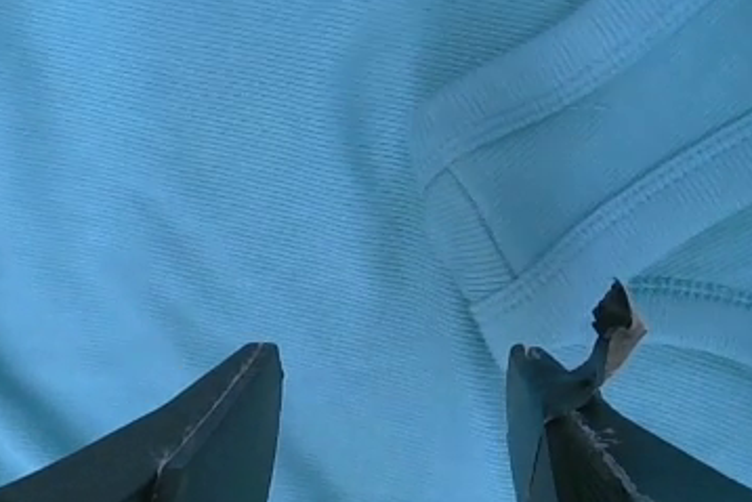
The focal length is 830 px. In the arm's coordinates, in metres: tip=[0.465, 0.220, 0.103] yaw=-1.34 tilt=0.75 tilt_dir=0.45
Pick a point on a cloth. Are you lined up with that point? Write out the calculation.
Cloth: at (137, 70)
Spot straight below the gripper: (454, 289)
Error right in the picture ≈ -0.093 m
Error up in the picture ≈ 0.061 m
Picture right, in the arm's axes = (cos(yaw), sin(yaw)) = (cos(-1.34), sin(-1.34)) = (0.229, -0.973)
Picture up, in the arm's axes = (-sin(yaw), cos(yaw)) = (0.973, 0.229)
Move = error right · picture right + error up · picture up = -0.093 · (0.229, -0.973) + 0.061 · (0.973, 0.229) = (0.038, 0.104) m
Target = tip + move = (0.465, 0.220) + (0.038, 0.104) = (0.503, 0.324) m
Distance to move = √(0.038² + 0.104²) = 0.111 m
Lined up (within 0.02 m)? 0.111 ≥ 0.02, so no
